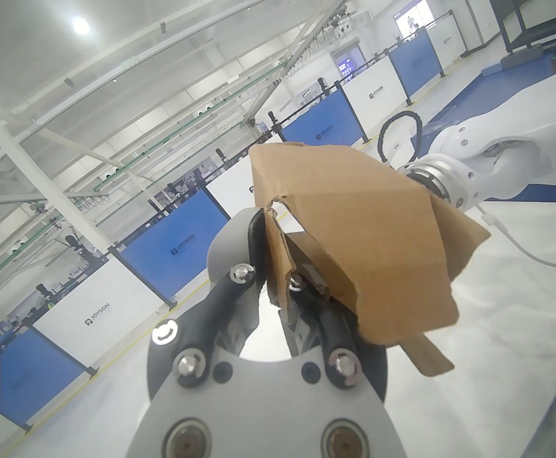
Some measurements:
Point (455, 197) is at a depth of 0.215 m.
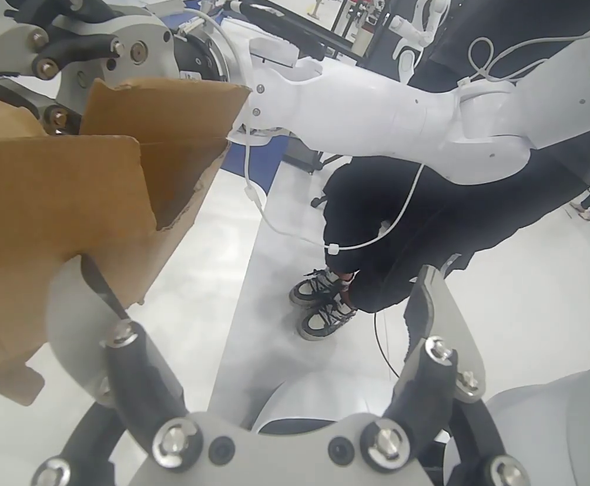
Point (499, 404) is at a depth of 0.296 m.
